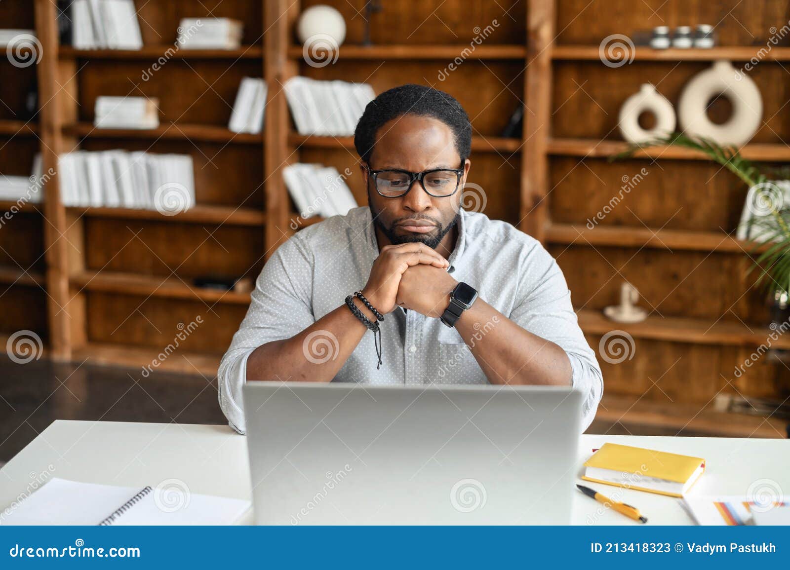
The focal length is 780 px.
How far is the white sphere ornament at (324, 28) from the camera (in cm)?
331.4
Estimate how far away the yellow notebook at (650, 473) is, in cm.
127.4
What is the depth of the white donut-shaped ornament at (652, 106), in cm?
305.5
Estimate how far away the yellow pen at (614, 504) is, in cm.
117.9
